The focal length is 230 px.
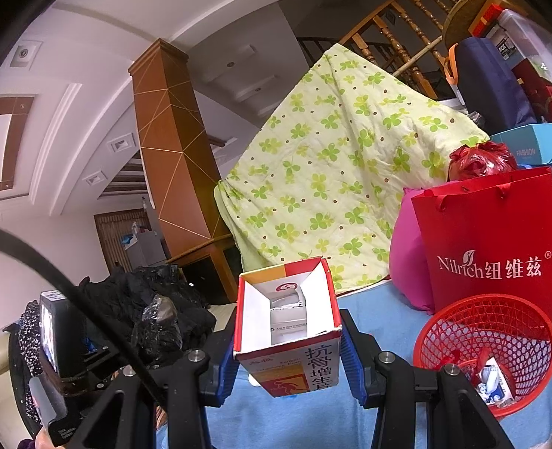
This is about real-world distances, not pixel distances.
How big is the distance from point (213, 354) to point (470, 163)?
621 millimetres

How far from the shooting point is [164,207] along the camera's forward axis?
1.378m

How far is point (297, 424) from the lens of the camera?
0.317 m

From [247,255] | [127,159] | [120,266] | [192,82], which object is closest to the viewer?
[120,266]

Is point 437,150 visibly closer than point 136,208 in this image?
Yes

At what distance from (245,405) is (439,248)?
1.913ft

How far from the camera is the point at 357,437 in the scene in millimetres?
235

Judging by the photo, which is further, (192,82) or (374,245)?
(192,82)

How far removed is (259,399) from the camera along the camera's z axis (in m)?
0.440

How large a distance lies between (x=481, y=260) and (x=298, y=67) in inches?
139.88

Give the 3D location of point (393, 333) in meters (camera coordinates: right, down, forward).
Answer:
(0.308, 0.280, 0.496)

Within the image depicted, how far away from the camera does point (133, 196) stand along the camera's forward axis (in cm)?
437.6

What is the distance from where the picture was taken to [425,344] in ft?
0.838

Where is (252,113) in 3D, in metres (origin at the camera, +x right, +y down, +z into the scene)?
(-0.439, -1.996, 3.743)

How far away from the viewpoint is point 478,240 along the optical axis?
0.284m

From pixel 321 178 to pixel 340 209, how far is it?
0.204 m

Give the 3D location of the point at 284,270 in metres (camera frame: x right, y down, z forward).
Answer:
(0.004, 0.022, 0.110)

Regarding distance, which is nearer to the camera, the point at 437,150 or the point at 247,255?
the point at 437,150

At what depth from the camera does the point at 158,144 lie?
135.2cm

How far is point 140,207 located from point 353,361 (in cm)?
545.5

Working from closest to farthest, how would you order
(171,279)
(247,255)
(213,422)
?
1. (213,422)
2. (171,279)
3. (247,255)

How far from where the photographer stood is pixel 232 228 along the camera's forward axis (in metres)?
1.406

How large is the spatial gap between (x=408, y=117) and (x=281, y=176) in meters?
0.784
